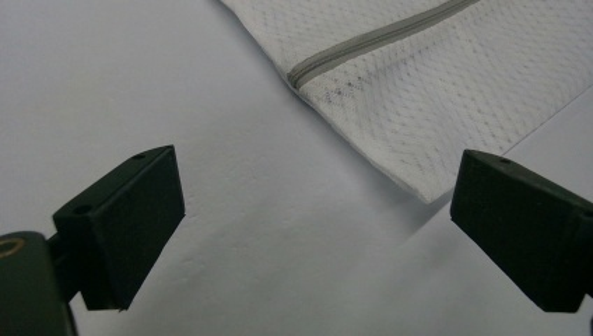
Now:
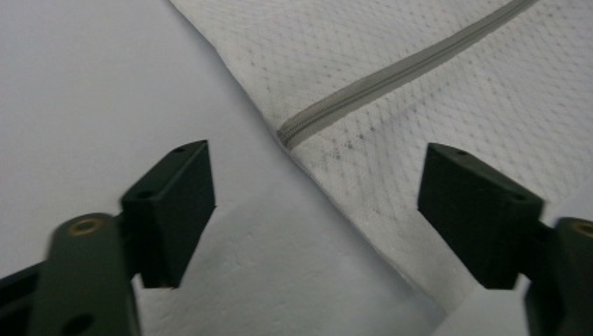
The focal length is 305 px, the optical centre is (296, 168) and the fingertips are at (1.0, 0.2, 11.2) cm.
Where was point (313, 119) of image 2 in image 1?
[319, 63]
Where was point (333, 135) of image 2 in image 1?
[335, 76]
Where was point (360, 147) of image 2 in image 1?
[358, 85]
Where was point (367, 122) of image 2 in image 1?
[364, 68]
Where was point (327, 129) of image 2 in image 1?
[330, 71]
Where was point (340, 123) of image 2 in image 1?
[341, 67]
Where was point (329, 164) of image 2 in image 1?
[332, 97]
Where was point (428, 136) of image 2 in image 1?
[417, 83]
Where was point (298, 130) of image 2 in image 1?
[306, 72]
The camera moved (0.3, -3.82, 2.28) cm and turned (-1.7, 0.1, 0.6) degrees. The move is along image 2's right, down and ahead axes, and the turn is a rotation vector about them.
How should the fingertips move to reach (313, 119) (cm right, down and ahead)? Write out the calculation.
Same point in image 1: (319, 63)
Lens distortion: small
Without the rotation = (319, 63) rotated by (1.7, -0.1, -0.6) degrees = (318, 53)
Parallax in y = 53 - 119 = -66 px
Pixels from centre = 53 - 168 = -115 px
Depth = (focal length × move down - pixels from centre × move ahead) / parallax = (305 × (-3.82) - (-115) × 2.28) / (-66) = (-1165.1 - (-262.2)) / (-66) = -902.9 / (-66) = 13.7 cm
Right of the camera = (x - centre x) × depth / focal length = (313 - 296) × 13.7 / 305 = 0.8 cm
Down from the camera = (y - centre y) × depth / focal length = (119 - 168) × 13.7 / 305 = -2.2 cm
From the fingertips = (right, down, depth) - fingertips = (0.8, -2.2, 13.7) - (1.0, 0.2, 11.2) = (-0.2, -2.4, 2.5) cm
Would closing now pinch that exact spot? no
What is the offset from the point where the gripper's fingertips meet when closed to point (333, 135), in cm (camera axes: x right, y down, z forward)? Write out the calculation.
Same point in image 1: (335, 76)
Lens distortion: small
Without the rotation = (335, 76) rotated by (1.7, -0.1, -0.6) degrees = (334, 66)
Parallax in y = 66 - 135 = -69 px
Pixels from centre = 66 - 168 = -102 px
Depth = (focal length × move down - pixels from centre × move ahead) / parallax = (305 × (-3.82) - (-102) × 2.28) / (-69) = (-1165.1 - (-232.56)) / (-69) = -932.54 / (-69) = 13.5 cm
Right of the camera = (x - centre x) × depth / focal length = (333 - 296) × 13.5 / 305 = 1.6 cm
Down from the camera = (y - centre y) × depth / focal length = (135 - 168) × 13.5 / 305 = -1.5 cm
From the fingertips = (right, down, depth) - fingertips = (1.6, -1.5, 13.5) - (1.0, 0.2, 11.2) = (0.6, -1.7, 2.3) cm
Would closing now pinch that exact spot? no
